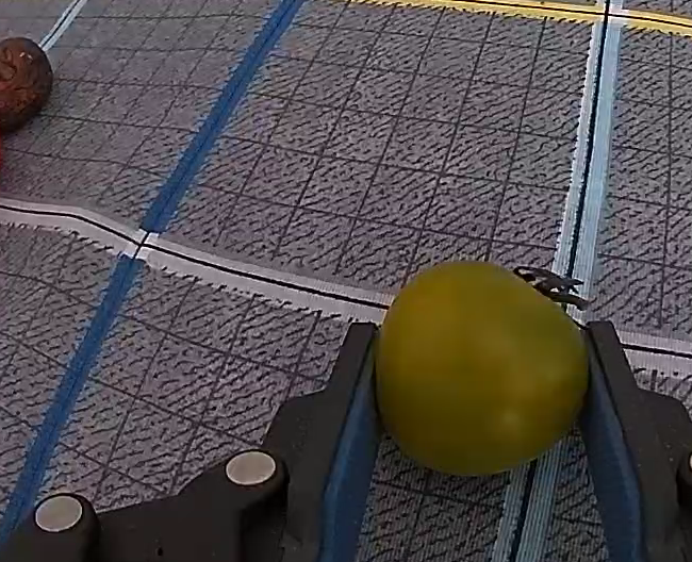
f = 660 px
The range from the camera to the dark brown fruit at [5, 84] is 190 mm.
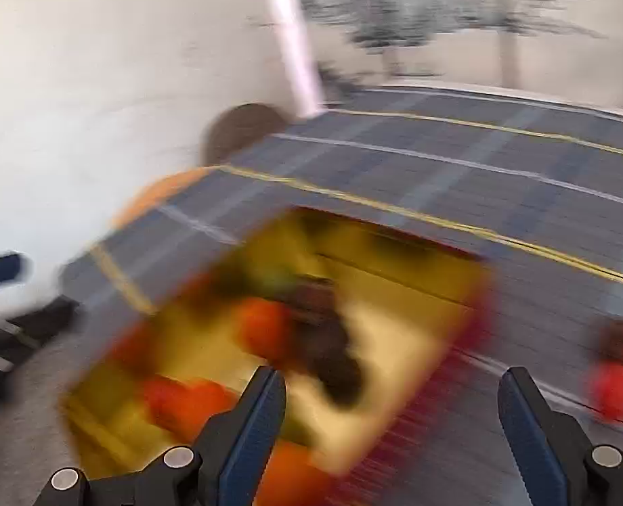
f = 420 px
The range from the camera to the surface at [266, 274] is 290 mm.
